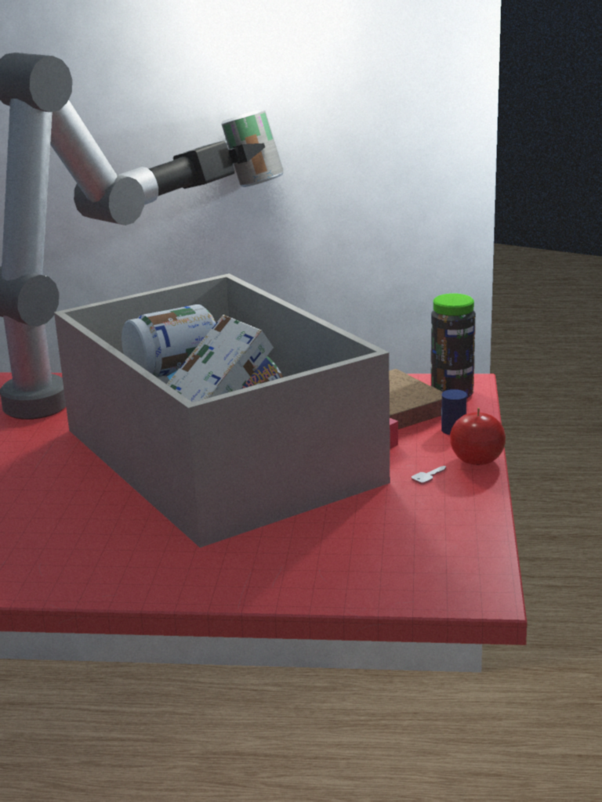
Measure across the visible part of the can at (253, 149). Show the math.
Actual span ≈ 10.9 cm
Opposite edges: (242, 114), (263, 182)
Span in pixels = sqrt((263 - 242)^2 + (182 - 114)^2) = 71 px
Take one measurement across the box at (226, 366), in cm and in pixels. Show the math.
Actual span ≈ 7.3 cm
Opposite edges: (198, 344), (245, 382)
Span in pixels = sqrt((245 - 198)^2 + (382 - 344)^2) = 60 px
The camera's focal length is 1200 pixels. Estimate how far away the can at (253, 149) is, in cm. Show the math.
Depth = focal length * actual span / span in pixels = 1200 * 10.9 / 71 = 184.2 cm
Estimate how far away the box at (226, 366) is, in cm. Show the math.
Depth = focal length * actual span / span in pixels = 1200 * 7.3 / 60 = 146.0 cm
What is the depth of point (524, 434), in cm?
332.0
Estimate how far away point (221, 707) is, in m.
2.275
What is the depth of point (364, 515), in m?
1.378
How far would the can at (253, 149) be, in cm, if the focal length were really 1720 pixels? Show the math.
Depth = focal length * actual span / span in pixels = 1720 * 10.9 / 71 = 264.1 cm
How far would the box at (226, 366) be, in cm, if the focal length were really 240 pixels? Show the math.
Depth = focal length * actual span / span in pixels = 240 * 7.3 / 60 = 29.2 cm
